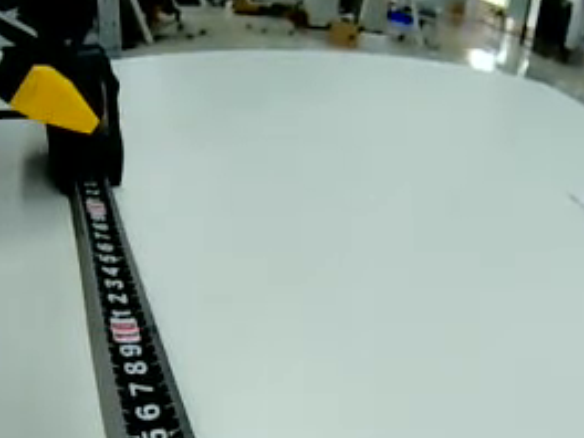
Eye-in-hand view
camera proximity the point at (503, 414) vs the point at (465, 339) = point at (503, 414)
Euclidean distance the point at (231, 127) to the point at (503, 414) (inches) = 12.3
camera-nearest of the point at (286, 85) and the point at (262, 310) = point at (262, 310)
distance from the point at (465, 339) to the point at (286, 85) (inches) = 15.5
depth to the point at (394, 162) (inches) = 14.2
